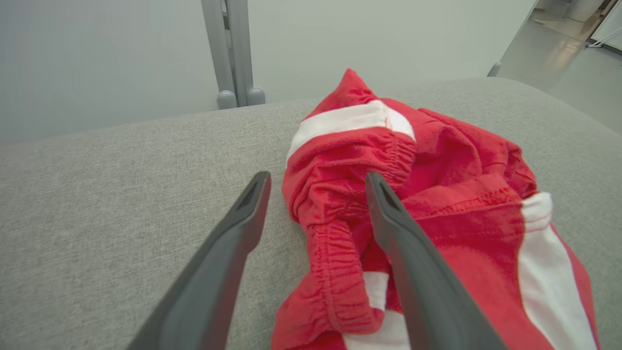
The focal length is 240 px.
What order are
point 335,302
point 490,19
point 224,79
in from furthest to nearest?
point 490,19, point 224,79, point 335,302

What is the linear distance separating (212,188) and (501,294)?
18.1 centimetres

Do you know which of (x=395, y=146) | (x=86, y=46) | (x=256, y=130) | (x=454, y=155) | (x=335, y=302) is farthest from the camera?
(x=86, y=46)

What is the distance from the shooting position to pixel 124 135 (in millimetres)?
224

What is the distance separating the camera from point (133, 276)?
129mm

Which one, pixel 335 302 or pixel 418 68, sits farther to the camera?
pixel 418 68

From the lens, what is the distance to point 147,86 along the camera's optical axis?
45.3cm

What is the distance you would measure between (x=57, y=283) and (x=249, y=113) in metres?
0.20

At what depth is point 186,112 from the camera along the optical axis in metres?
0.52

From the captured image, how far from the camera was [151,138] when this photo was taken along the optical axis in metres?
0.22

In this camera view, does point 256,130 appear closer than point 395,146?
No

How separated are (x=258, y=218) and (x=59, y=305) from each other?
129mm

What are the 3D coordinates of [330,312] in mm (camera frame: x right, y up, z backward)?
(7, -57, -91)

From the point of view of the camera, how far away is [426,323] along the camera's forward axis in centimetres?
5.5

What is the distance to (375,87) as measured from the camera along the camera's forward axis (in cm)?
70.1

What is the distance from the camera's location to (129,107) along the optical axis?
0.46m

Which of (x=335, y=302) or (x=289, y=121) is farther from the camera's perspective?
(x=289, y=121)

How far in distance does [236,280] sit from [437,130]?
123 mm

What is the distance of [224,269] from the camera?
0.07 meters

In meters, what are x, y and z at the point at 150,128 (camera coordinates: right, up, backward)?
(-0.164, 0.040, -0.238)

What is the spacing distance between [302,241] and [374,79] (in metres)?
0.64

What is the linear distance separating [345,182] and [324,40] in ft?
1.71

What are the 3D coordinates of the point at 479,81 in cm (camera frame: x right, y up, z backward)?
(30.7, 15.6, -42.2)
